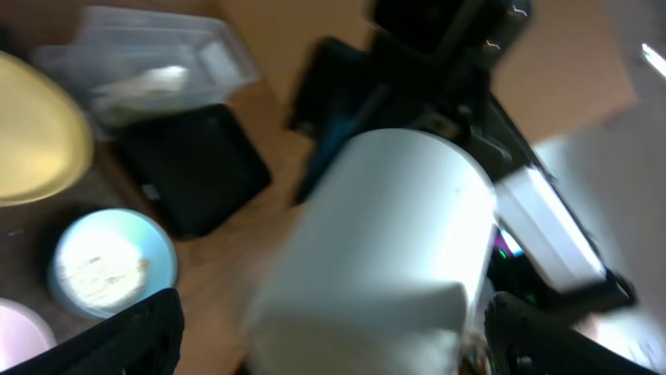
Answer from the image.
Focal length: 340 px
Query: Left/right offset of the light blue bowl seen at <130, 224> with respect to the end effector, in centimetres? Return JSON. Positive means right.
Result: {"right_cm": -24}
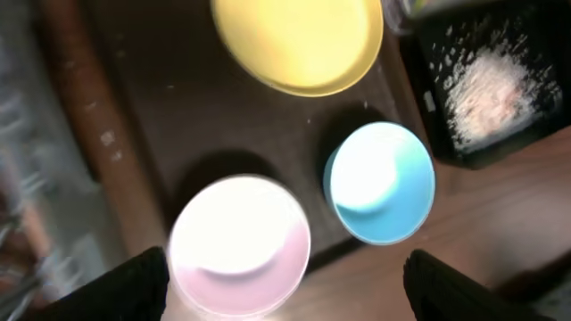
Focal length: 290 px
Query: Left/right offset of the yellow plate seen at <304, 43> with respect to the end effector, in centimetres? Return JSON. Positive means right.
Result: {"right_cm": 2}
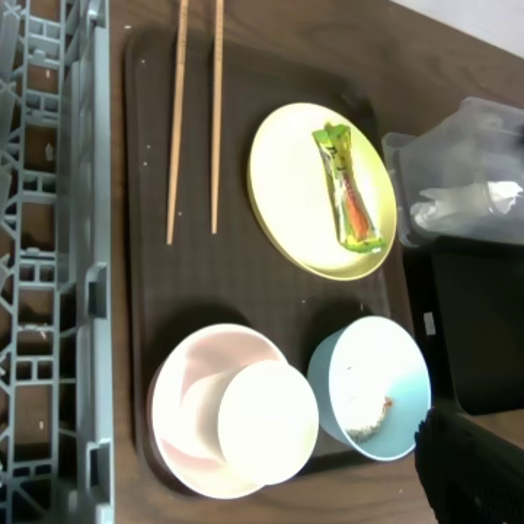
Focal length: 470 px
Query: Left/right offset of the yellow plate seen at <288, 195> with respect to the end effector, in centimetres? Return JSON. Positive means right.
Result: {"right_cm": 9}
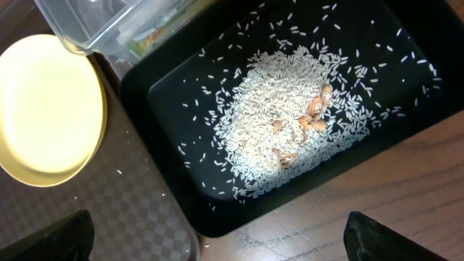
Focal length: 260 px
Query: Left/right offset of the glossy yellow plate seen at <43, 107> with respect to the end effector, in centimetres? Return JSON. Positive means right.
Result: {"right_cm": -22}
